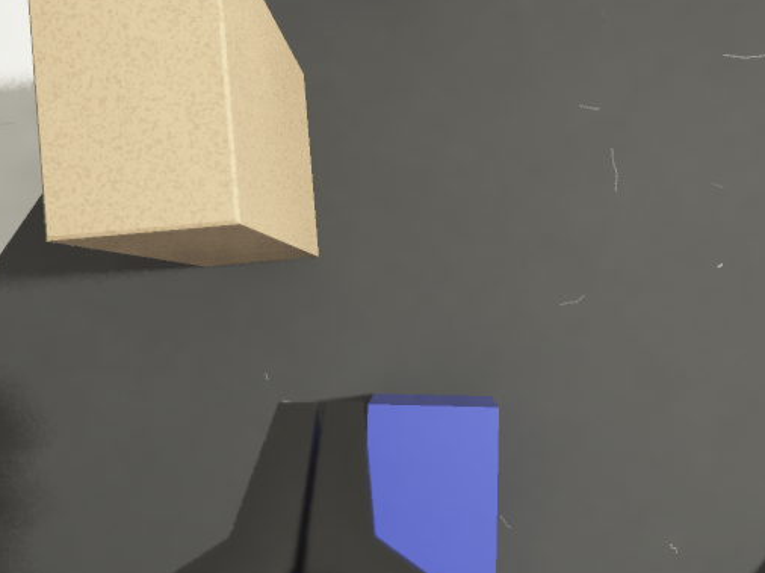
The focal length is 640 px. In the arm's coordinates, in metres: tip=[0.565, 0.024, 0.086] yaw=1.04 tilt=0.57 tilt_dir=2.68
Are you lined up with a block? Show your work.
Block: pixel (437, 484)
Going straight down, the gripper lands at: (387, 365)
Gap right in the picture ≈ 0.017 m
Gap up in the picture ≈ -0.035 m
Picture right, in the arm's axes = (cos(yaw), sin(yaw)) = (cos(1.04), sin(1.04)) = (0.506, 0.862)
Picture up, in the arm's axes = (-sin(yaw), cos(yaw)) = (-0.862, 0.506)
Move = gap right × picture right + gap up × picture up = 0.017 × (0.506, 0.862) + (-0.035) × (-0.862, 0.506) = (0.039, -0.003) m
Goal = tip + move = (0.565, 0.024) + (0.039, -0.003) = (0.604, 0.021) m
Distance to move = √(0.039² + (-0.003)²) = 0.039 m
Lined up (within 0.02 m)? 0.039 ≥ 0.02, so no
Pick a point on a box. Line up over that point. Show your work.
Box: pixel (165, 100)
Going straight down, the gripper lands at: (387, 365)
Gap right in the picture ≈ -0.039 m
Gap up in the picture ≈ 0.065 m
Picture right, in the arm's axes = (cos(yaw), sin(yaw)) = (cos(1.04), sin(1.04)) = (0.506, 0.862)
Picture up, in the arm's axes = (-sin(yaw), cos(yaw)) = (-0.862, 0.506)
Move = gap right × picture right + gap up × picture up = -0.039 × (0.506, 0.862) + 0.065 × (-0.862, 0.506) = (-0.076, -0.001) m
Goal = tip + move = (0.565, 0.024) + (-0.076, -0.001) = (0.489, 0.023) m
Distance to move = √((-0.076)² + (-0.001)²) = 0.076 m
Lined up before the move (within 0.02 m)? 0.076 ≥ 0.02, so no
